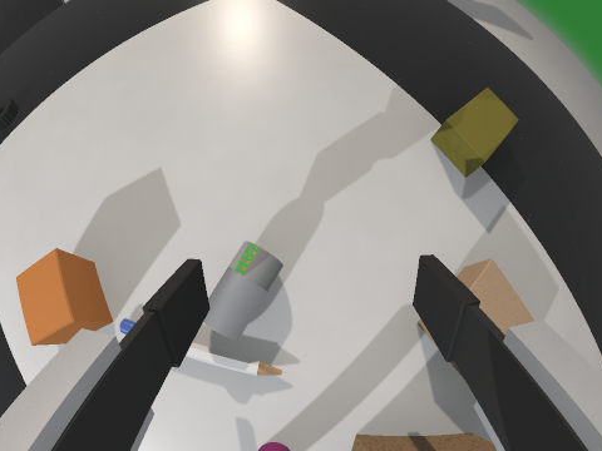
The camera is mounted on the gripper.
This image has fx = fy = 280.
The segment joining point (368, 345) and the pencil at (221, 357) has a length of 88mm.
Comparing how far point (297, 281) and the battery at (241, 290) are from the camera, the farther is point (297, 281).
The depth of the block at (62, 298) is 111mm.
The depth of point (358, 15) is 262mm.
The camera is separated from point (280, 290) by 166mm.
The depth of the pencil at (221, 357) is 143mm.
